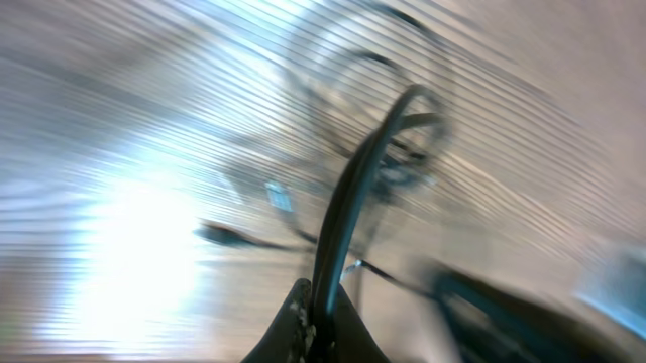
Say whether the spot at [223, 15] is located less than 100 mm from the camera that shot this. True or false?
False
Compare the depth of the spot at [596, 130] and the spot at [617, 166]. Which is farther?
The spot at [617, 166]
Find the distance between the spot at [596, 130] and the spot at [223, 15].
Approx. 535 mm
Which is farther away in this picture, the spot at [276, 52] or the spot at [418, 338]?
The spot at [418, 338]
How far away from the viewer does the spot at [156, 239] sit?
Approx. 301 mm
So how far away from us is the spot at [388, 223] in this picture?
Approx. 406 mm
